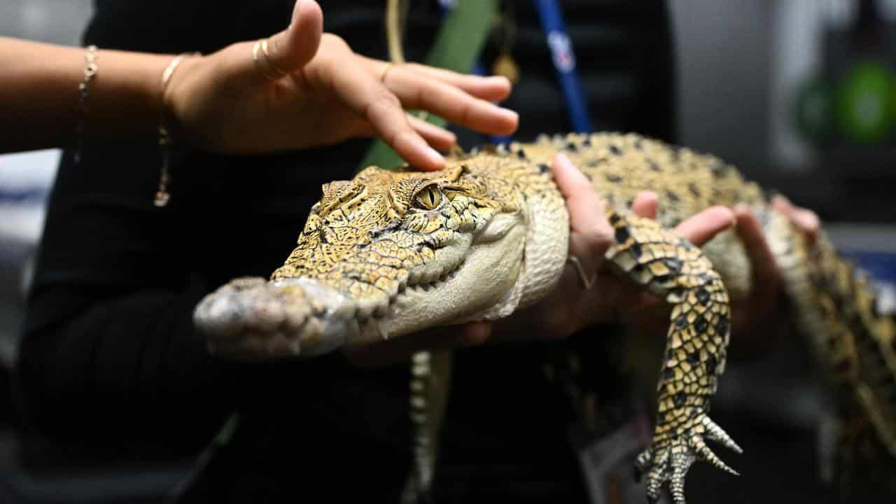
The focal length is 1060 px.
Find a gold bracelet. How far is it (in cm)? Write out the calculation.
Pixel: (166, 136)
Edges: (159, 206), (178, 54)
Apparent span = √((178 − 159)² + (206 − 54)²) = 153 px
Physical span ≈ 8.0 cm
Distance = focal length × physical span / apparent span = 1060 × 8.0 / 153 = 55.4 cm
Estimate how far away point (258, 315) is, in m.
0.386
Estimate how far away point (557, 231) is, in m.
0.583
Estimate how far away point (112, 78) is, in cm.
51.0
